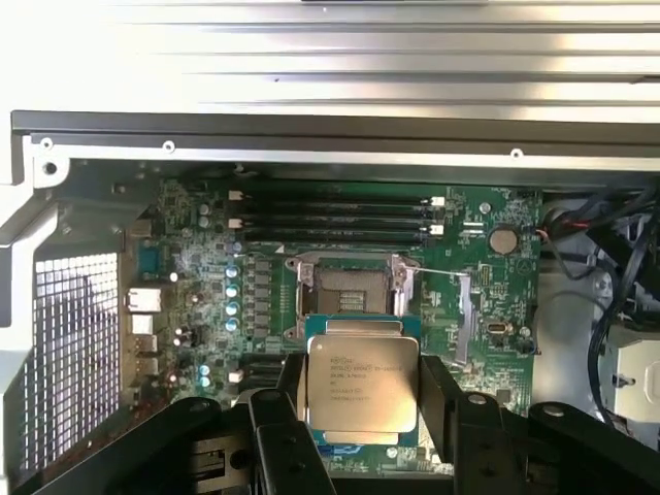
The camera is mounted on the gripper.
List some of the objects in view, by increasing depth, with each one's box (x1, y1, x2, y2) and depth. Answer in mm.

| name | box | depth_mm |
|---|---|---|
| metal CPU socket | [307, 334, 419, 433] | 143 |
| black cable bundle | [587, 201, 660, 426] | 268 |
| black cable bundle | [544, 184, 657, 241] | 308 |
| metal CPU socket | [316, 268, 389, 315] | 315 |
| green motherboard | [132, 177, 541, 472] | 317 |

